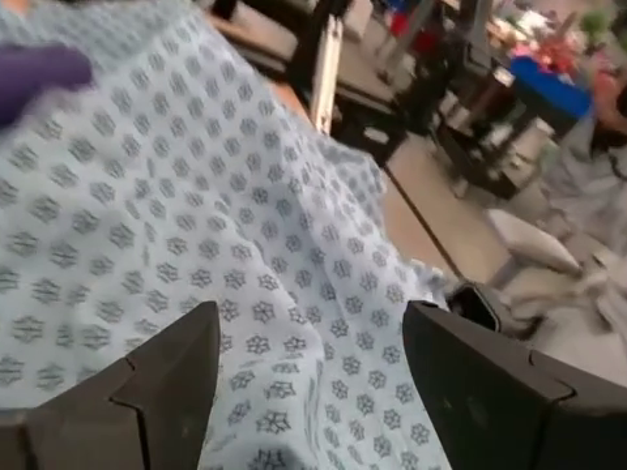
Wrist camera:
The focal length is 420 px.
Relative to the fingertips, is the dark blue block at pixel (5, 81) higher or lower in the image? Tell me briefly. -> In the image, the dark blue block at pixel (5, 81) appears higher than the fingertips.
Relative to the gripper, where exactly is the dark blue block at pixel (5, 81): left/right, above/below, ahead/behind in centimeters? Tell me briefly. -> Head 17.9 cm left, 5.9 cm up and 19.0 cm forward.
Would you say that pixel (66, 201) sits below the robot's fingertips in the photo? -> No.
